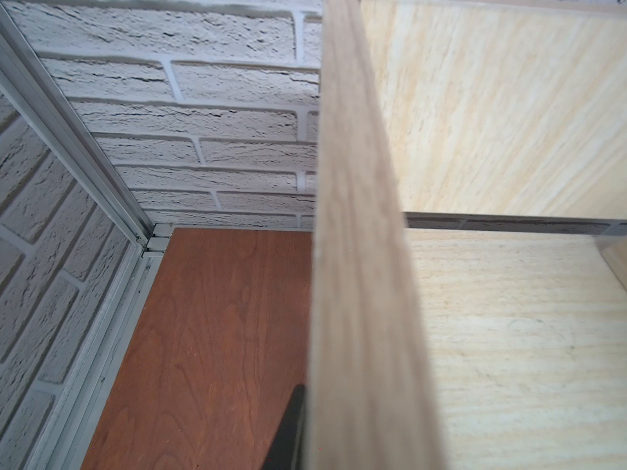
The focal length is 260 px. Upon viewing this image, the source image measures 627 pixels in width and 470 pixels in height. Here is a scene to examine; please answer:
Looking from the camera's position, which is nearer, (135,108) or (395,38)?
(395,38)

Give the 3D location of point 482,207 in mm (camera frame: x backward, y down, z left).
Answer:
(-128, -13, -86)

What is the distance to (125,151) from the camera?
400 mm

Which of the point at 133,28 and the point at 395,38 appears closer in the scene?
the point at 395,38

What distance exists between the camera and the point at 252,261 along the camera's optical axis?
44.8cm

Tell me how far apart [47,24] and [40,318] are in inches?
12.33

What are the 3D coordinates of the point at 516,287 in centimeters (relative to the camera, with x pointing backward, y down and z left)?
(-13.2, 2.6, -10.8)

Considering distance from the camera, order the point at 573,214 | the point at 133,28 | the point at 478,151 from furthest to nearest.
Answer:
the point at 133,28, the point at 573,214, the point at 478,151

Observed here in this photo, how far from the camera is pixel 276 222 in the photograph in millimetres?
500

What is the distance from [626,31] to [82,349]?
589mm

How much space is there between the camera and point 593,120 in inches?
3.61

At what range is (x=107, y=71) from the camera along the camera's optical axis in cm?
31.4

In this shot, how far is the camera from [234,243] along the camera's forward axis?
46.7cm

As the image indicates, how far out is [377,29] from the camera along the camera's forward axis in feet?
0.25

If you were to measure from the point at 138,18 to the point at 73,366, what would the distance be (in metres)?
0.43

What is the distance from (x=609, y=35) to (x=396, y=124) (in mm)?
64

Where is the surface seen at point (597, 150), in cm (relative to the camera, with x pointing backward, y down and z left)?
(-10.1, -3.3, -11.7)

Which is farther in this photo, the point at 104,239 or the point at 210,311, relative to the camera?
the point at 104,239

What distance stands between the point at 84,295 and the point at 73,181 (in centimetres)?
15.6

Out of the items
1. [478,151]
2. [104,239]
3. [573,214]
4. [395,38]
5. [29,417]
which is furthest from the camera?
[104,239]

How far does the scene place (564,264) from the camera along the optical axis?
0.14 meters

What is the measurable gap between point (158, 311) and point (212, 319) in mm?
82

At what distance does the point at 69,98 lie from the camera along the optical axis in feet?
1.12
